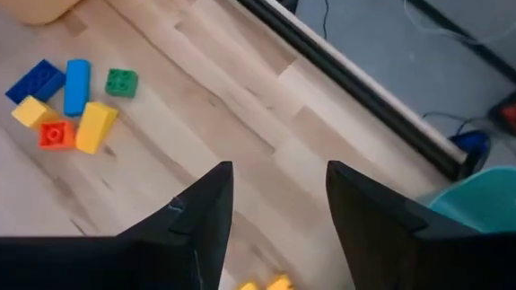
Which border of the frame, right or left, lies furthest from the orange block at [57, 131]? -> right
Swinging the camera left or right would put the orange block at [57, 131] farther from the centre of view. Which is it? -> right
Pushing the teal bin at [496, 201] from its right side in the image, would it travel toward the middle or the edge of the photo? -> the middle
